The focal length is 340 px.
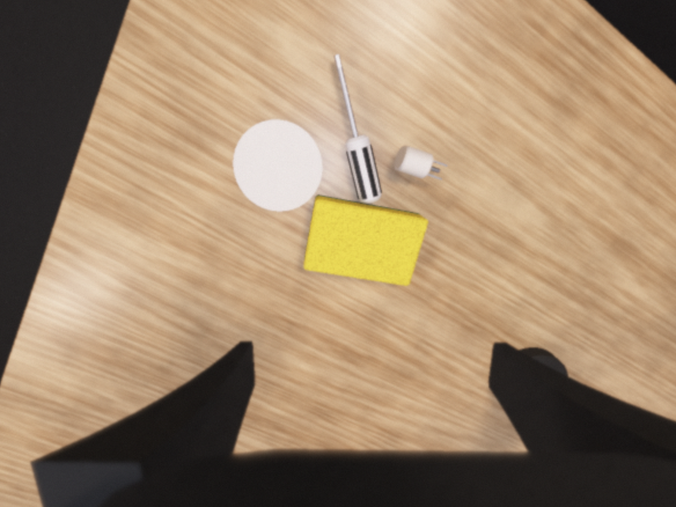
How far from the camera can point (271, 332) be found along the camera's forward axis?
1.291 ft

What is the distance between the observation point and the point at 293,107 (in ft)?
1.04

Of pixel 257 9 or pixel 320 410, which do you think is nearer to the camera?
pixel 257 9

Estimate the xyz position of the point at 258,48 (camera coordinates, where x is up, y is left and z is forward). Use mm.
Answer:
(179, 70, 298)

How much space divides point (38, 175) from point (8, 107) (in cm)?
21.2

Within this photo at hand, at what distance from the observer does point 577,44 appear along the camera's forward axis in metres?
0.32

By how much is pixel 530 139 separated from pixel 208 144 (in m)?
0.31

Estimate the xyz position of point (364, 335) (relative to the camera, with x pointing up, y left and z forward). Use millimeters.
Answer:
(-99, -30, 404)

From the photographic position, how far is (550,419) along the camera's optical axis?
0.226 feet

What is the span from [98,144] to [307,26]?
21.9 cm

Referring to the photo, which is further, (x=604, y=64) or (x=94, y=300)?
(x=94, y=300)

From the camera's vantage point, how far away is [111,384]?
0.40 meters

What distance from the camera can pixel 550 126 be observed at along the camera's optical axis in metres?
0.34

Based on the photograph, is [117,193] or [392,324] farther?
[392,324]

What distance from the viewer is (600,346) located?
1.432ft

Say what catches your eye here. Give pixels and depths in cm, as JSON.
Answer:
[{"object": "screwdriver", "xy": [359, 152], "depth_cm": 31.2}, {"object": "plug", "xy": [416, 162], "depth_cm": 30.7}, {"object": "coaster", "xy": [278, 164], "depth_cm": 32.8}, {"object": "sponge", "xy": [364, 241], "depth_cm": 33.4}]

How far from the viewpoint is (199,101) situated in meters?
0.31

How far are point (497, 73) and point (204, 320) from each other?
0.39 m
